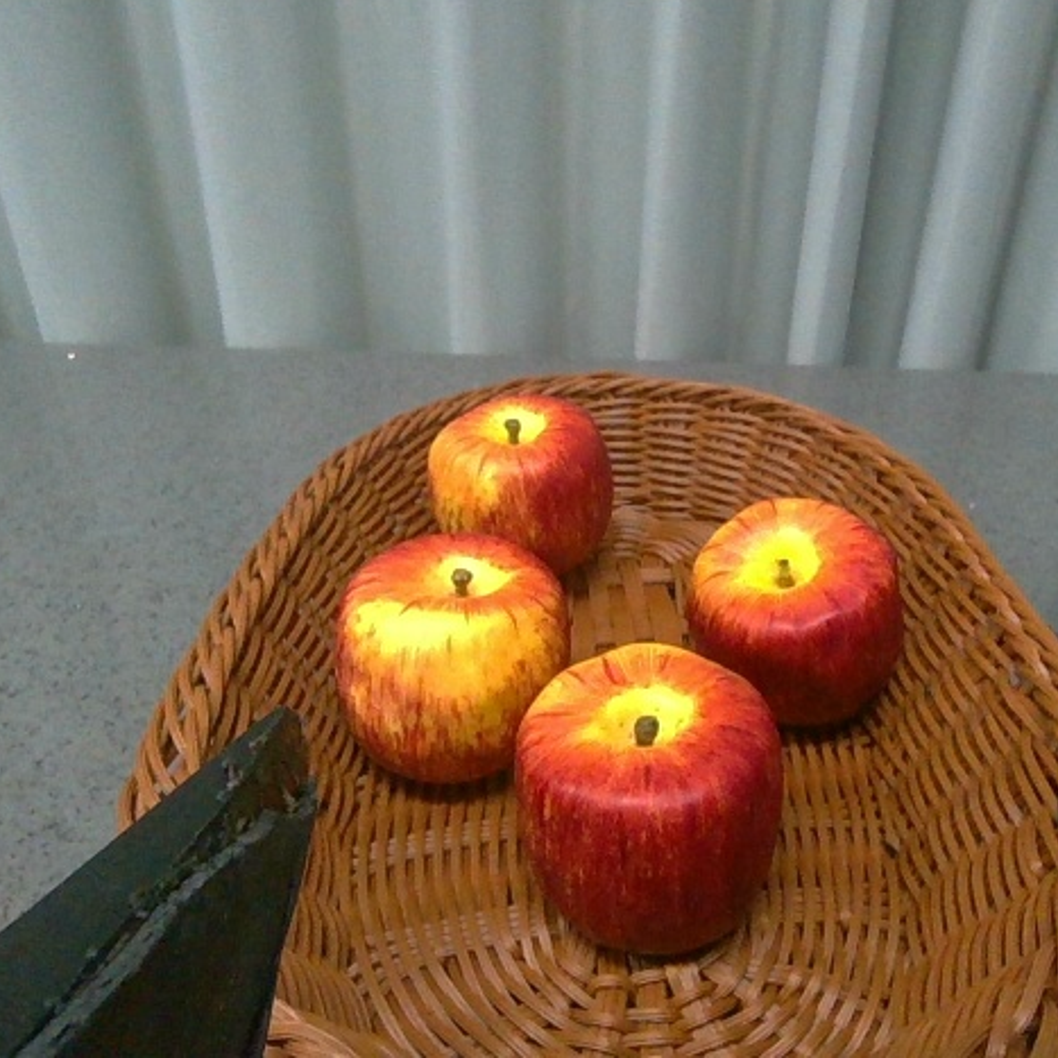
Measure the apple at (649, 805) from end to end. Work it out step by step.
Real size ≈ 7.4 cm
Endpoints: (649, 644), (649, 952)
Apparent size = 952 − 644 = 308 px
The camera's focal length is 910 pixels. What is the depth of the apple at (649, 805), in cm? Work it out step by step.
Distance = focal length × real size / apparent size = 910 × 7.4 / 308 = 21.9 cm
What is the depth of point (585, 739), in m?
0.210
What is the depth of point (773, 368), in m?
0.643
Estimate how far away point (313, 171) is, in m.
0.609
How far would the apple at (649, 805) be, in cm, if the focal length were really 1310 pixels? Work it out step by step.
Distance = focal length × real size / apparent size = 1310 × 7.4 / 308 = 31.5 cm
